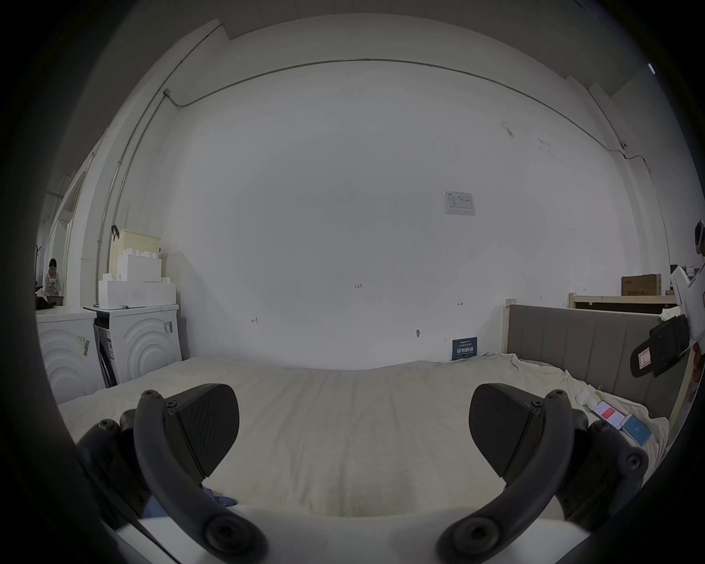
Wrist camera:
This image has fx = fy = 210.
- What is the distance between the camera and the surface at (x=239, y=307) (cm)?
- 117.8 cm from the camera.
- What distance is the surface at (x=359, y=318) from the camera at (cm)?
- The camera is 114.7 cm from the surface at (x=359, y=318).
- i need the depth for the surface at (x=312, y=188)
Give it in cm.
- 118.8 cm or so.
- How far does the surface at (x=462, y=197) lie from the point of view of this shot (cm)?
- Roughly 115.5 cm from the viewpoint.
- I need to know if the surface at (x=253, y=284) is closer than 61 cm to the camera. Reply YES or NO.
- NO
- I need to know: is the surface at (x=278, y=235) over 230 cm from the camera? Reply YES or NO.
- NO
- What's the z-distance of the surface at (x=470, y=230) from the camera (cm)?
- Around 114.5 cm.
